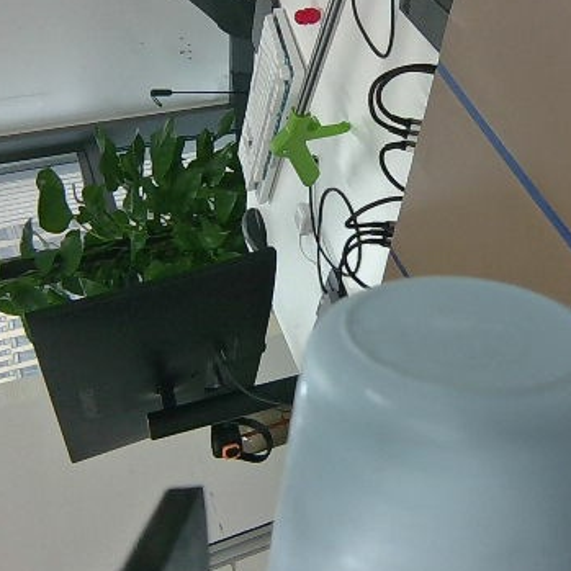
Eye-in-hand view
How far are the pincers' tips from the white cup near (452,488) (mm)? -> 37 mm
